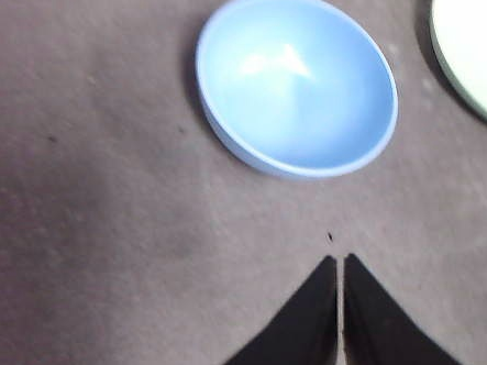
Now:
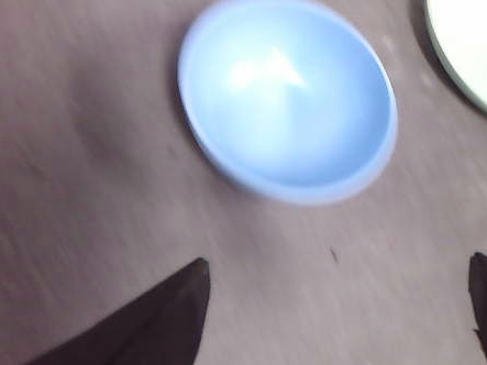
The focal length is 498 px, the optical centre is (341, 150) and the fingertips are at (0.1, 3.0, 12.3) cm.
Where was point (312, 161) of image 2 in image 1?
[316, 146]
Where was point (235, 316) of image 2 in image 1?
[232, 283]
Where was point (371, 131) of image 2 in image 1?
[373, 123]
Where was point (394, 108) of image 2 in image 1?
[396, 104]
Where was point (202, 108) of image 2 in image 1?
[215, 89]
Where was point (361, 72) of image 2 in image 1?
[366, 68]
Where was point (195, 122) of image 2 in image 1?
[208, 99]
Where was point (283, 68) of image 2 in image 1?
[292, 61]
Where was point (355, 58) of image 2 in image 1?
[362, 55]
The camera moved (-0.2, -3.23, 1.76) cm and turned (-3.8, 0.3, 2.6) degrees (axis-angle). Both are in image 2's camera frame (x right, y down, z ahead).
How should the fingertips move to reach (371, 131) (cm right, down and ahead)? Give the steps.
Match in image 1: (373, 123)
Lens distortion: small
Without the rotation = (373, 123) rotated by (3.8, -0.3, -2.6) degrees = (369, 88)
Parallax in y = 88 − 131 = -43 px
Pixels from centre = 88 − 150 = -62 px
Depth = (focal length × move down − pixels from centre × move ahead) / parallax = (498 × (-3.23) − (-62) × 1.76) / (-43) = (-1608.54 − (-109.12)) / (-43) = -1499.42 / (-43) = 34.9 cm
Right of the camera = (x − centre x) × depth / focal length = (371 − 341) × 34.9 / 498 = 2.1 cm
Down from the camera = (y − centre y) × depth / focal length = (131 − 150) × 34.9 / 498 = -1.3 cm
From the fingertips = (right, down, depth) − fingertips = (2.1, -1.3, 34.9) − (0.1, 3.0, 12.3) = (2.0, -4.3, 22.6) cm
Between the fingers? no
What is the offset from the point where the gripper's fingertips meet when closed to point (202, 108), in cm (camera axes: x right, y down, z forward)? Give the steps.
Match in image 1: (215, 89)
Lens distortion: small
Without the rotation = (215, 89) rotated by (3.8, -0.3, -2.6) degrees = (208, 61)
Parallax in y = 61 − 108 = -47 px
Pixels from centre = 61 − 150 = -89 px
Depth = (focal length × move down − pixels from centre × move ahead) / parallax = (498 × (-3.23) − (-89) × 1.76) / (-47) = (-1608.54 − (-156.64)) / (-47) = -1451.9 / (-47) = 30.9 cm
Right of the camera = (x − centre x) × depth / focal length = (202 − 341) × 30.9 / 498 = -8.6 cm
Down from the camera = (y − centre y) × depth / focal length = (108 − 150) × 30.9 / 498 = -2.6 cm
From the fingertips = (right, down, depth) − fingertips = (-8.6, -2.6, 30.9) − (0.1, 3.0, 12.3) = (-8.7, -5.6, 18.6) cm
Between the fingers? no
